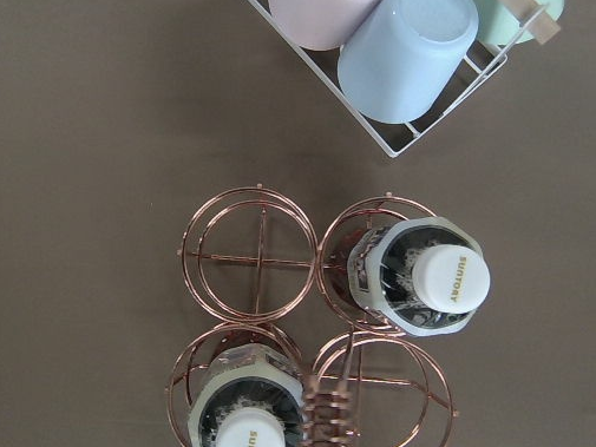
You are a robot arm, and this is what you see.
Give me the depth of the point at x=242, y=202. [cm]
Around 46.8 centimetres.
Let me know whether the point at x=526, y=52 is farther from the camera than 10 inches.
yes
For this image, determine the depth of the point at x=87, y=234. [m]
0.463 metres or so.
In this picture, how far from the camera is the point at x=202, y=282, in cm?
46.1 centimetres, roughly.
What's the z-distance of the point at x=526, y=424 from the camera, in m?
0.462 metres.
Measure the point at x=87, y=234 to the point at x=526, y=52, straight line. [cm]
Best guess: 41.3 centimetres.
